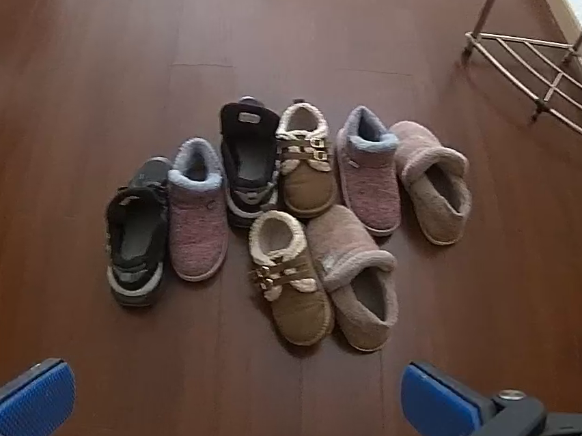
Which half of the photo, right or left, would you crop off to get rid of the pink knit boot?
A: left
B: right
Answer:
A
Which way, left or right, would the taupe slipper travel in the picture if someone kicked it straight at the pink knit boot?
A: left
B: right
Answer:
A
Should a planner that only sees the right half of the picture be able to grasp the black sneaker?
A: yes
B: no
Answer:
B
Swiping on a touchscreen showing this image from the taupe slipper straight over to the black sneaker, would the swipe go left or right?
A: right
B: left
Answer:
B
